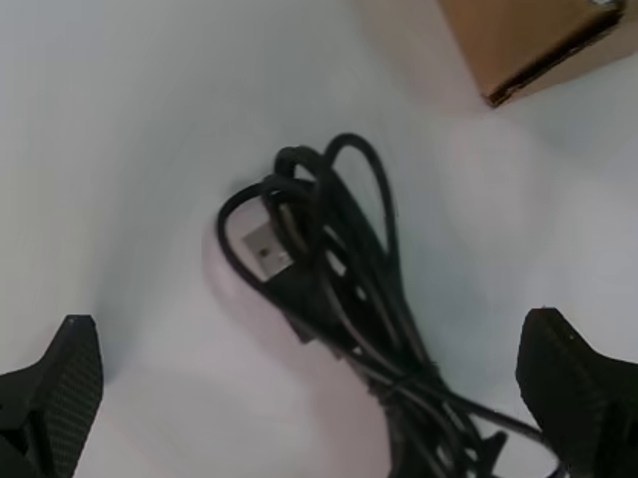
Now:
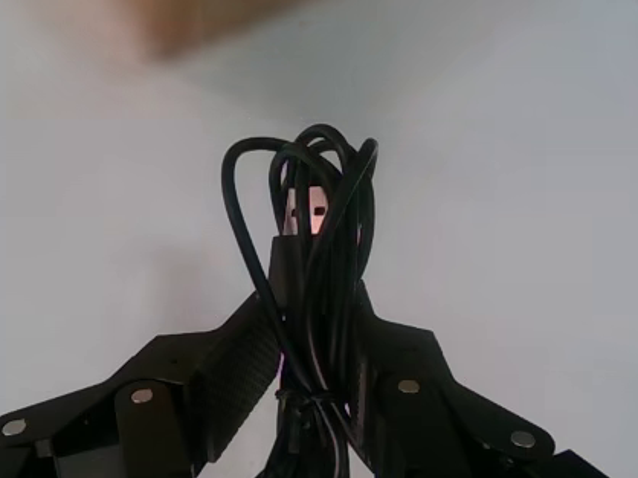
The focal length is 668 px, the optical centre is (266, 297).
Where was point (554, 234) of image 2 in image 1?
out of view
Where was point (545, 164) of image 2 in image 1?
out of view
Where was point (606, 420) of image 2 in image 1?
out of view
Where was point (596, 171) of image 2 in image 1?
out of view
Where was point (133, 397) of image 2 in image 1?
on the gripper
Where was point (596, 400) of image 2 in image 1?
out of view
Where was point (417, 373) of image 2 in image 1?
on the gripper
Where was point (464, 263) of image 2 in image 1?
out of view
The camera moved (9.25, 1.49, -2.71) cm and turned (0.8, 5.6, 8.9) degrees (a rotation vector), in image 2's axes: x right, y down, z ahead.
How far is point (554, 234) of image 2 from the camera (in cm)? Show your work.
Match in image 1: out of view, so can't triangulate
Depth ≈ 28.1 cm
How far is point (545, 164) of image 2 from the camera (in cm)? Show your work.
Match in image 1: out of view, so can't triangulate
Depth ≈ 28.8 cm
